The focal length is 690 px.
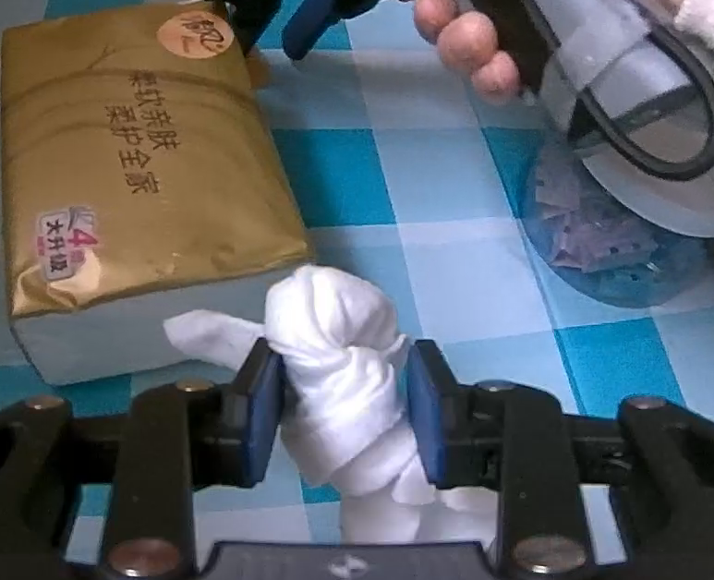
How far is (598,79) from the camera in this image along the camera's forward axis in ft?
0.483

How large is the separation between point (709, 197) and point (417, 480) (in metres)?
0.169

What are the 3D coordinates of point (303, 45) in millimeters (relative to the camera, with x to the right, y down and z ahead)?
(-24, -107, 289)

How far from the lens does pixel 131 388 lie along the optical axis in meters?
0.231

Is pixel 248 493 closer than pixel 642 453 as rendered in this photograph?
No

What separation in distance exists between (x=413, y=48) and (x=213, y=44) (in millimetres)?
143

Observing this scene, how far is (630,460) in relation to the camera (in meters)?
0.087

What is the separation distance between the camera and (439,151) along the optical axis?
0.313m

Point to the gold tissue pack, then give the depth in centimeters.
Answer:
[143,173], 20.3 centimeters

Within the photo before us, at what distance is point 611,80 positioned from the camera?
0.145m

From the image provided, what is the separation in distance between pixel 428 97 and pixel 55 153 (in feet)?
0.632

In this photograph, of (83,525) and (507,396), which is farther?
(83,525)

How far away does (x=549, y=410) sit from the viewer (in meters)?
0.094

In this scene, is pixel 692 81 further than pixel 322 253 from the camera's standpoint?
No

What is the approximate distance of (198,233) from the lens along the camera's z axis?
0.649ft

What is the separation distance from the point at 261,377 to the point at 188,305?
8.8 cm

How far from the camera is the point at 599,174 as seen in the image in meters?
0.242

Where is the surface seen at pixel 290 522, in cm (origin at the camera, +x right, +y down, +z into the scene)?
(-2.1, 7.7, 21.8)
